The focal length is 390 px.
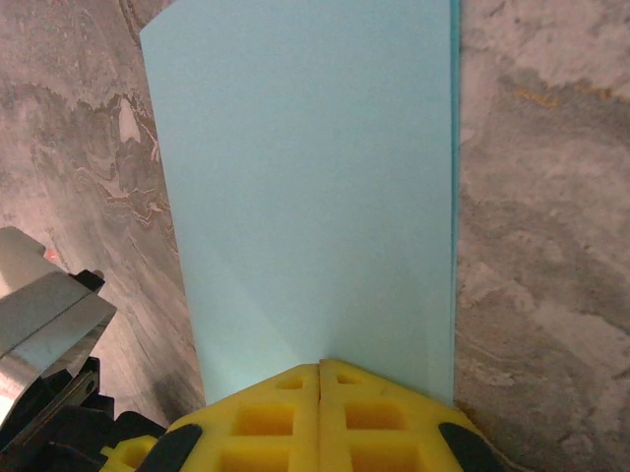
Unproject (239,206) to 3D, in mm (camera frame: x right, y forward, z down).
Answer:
(-22, 109, -9)

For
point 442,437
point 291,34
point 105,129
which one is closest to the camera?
point 442,437

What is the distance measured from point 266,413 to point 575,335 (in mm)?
53

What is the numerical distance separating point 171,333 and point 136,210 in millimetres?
56

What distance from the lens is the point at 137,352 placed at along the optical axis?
20.8 centimetres

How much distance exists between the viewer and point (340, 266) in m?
0.085

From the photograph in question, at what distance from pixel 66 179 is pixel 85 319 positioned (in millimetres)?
169

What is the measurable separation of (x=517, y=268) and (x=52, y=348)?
119 mm

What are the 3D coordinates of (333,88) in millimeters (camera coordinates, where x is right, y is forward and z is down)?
(3, 77, -30)

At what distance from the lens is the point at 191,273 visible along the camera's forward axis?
0.139 meters

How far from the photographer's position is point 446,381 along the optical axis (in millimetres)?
71

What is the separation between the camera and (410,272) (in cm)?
7.2

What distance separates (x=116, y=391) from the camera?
25.9 centimetres

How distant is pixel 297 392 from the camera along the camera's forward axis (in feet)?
0.245

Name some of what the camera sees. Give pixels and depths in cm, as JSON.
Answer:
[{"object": "paper", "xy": [306, 188], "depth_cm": 8.8}]

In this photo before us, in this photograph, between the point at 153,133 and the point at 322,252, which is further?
the point at 153,133

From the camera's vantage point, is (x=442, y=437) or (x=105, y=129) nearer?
(x=442, y=437)

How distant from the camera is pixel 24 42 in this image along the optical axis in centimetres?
25.8
